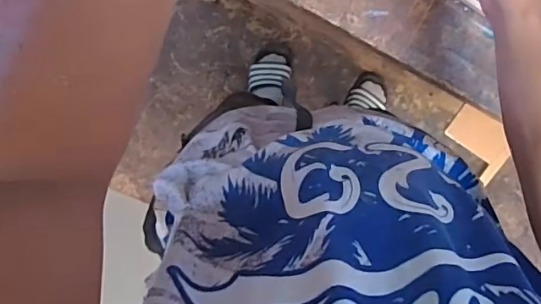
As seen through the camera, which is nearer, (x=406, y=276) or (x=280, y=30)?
(x=406, y=276)

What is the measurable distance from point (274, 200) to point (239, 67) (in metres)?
1.10

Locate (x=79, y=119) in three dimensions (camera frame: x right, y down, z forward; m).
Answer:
(-0.080, -0.015, 0.228)

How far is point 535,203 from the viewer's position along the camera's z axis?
38.9cm

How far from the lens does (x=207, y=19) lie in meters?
1.44

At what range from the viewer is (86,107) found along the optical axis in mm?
227

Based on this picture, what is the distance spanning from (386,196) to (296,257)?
8.4cm

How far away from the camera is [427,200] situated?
35.8 cm

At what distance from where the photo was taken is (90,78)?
0.22m

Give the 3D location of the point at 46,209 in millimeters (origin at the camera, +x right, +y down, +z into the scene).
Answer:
(-94, 23, 237)

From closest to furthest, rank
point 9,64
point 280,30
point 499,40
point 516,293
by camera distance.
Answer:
point 9,64 < point 516,293 < point 499,40 < point 280,30

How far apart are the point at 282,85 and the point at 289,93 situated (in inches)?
1.26

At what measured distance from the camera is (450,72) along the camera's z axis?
56.7 centimetres

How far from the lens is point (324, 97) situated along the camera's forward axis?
4.753ft

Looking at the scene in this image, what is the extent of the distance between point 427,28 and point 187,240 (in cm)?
37.1

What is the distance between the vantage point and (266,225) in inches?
14.73

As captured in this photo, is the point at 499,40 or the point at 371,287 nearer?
the point at 371,287

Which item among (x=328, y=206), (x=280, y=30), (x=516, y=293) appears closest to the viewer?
(x=516, y=293)

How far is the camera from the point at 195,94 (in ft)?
4.87

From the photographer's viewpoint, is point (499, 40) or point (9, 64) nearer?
point (9, 64)

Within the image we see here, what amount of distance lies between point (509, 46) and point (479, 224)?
0.17 meters

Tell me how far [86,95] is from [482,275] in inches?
9.60

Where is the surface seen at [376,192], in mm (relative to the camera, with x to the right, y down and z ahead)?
(80, 30, 362)
